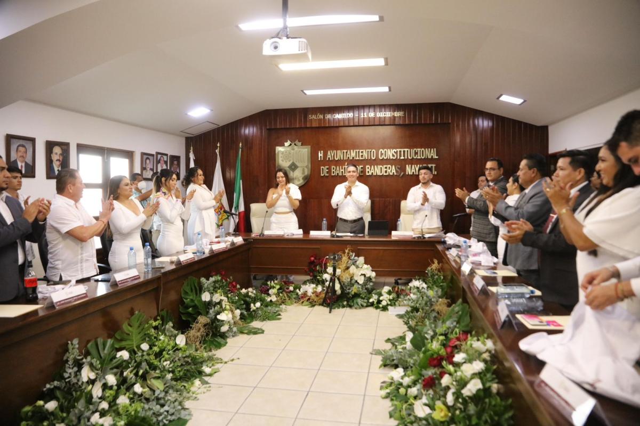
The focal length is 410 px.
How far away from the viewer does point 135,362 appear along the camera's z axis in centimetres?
254

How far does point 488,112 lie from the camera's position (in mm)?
6930

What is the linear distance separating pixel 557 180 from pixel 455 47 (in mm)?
2720

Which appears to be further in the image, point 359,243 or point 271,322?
point 359,243

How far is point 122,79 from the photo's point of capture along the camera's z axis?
486cm

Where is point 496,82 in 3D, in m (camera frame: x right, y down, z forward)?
(2.34, -1.73, 5.42)

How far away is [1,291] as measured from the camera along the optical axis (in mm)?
2330

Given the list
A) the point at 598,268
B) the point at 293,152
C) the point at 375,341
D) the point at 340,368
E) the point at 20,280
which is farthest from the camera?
the point at 293,152

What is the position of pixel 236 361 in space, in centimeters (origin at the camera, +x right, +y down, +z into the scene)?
(-68, 121, 332)

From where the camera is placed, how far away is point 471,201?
13.8 ft

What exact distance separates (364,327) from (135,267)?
7.28 feet

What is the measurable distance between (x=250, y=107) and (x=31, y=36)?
4.43 m

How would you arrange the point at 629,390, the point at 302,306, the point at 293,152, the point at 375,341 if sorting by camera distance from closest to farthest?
the point at 629,390, the point at 375,341, the point at 302,306, the point at 293,152

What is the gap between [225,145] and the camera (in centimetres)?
792

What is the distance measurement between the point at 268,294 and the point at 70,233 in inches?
103

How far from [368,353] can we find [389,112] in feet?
16.4

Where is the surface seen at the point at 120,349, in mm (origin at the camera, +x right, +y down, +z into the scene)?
(-1248, 854, 2562)

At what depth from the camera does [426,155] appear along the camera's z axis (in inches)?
290

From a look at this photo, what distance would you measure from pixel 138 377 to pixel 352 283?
2.80m

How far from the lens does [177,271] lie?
3449 mm

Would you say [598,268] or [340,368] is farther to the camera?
[340,368]

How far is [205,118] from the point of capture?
7.14m

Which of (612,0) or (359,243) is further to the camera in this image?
(359,243)
